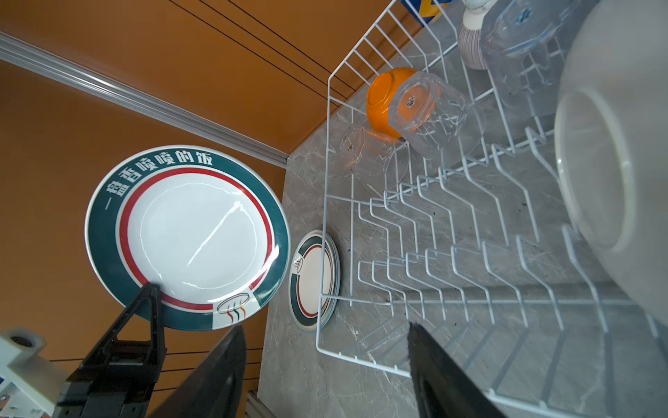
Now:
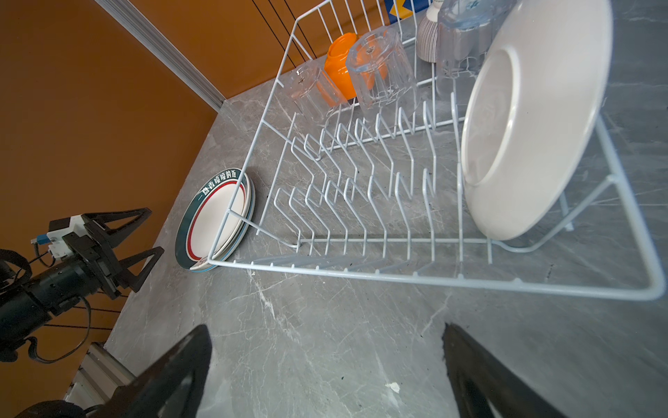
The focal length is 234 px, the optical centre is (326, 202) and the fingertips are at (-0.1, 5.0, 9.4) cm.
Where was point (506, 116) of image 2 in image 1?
[618, 172]
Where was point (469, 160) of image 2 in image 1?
[580, 209]
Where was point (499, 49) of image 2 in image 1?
[577, 91]
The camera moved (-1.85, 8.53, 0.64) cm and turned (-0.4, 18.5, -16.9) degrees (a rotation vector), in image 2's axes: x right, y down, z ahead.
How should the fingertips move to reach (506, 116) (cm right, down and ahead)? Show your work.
In image 1: (618, 172)
Lens distortion: small
Corrected for the turn = (618, 172) rotated by (0.4, -18.5, 16.9) degrees = (475, 233)
Shift in y = 233 − 116 = 117 px
Pixels from centre = 233 − 202 = 31 px
Depth = (focal length × move down − pixels from centre × move ahead) / shift = (234 × 8.53 − 31 × 0.64) / 117 = (1996.02 − 19.84) / 117 = 1976.18 / 117 = 16.9 cm
Right of the camera ≈ 13.0 cm
Down from the camera ≈ -5.8 cm
Offset = (right, down, depth) − fingertips = (13.0, -5.8, 16.9) − (-0.1, 5.0, 9.4) = (13.1, -10.8, 7.5) cm
Would closing now pinch that exact spot? no
